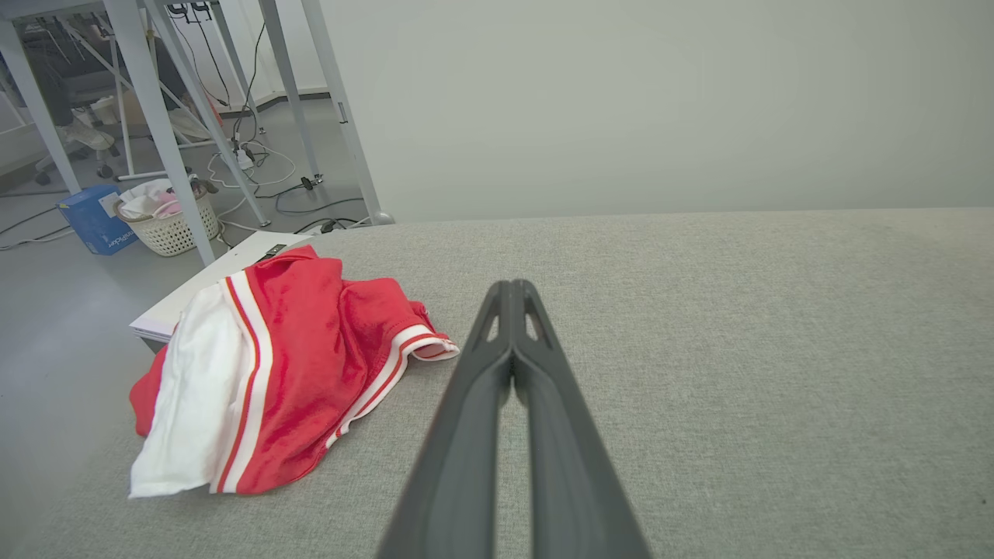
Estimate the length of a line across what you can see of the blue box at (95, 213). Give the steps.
Actual size ≈ 22.1 cm
Edges: (84, 189), (114, 252)
Size in the image = √((114 - 84)² + (252 - 189)²) = 70 px
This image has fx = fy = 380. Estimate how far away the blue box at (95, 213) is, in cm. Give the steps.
Distance = focal length × actual size / size in the image = 380 × 22.1 / 70 = 120.0 cm
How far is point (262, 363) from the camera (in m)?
0.26
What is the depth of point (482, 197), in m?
0.71
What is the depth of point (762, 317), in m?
0.29
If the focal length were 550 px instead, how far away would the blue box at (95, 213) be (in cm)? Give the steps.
Distance = focal length × actual size / size in the image = 550 × 22.1 / 70 = 173.6 cm
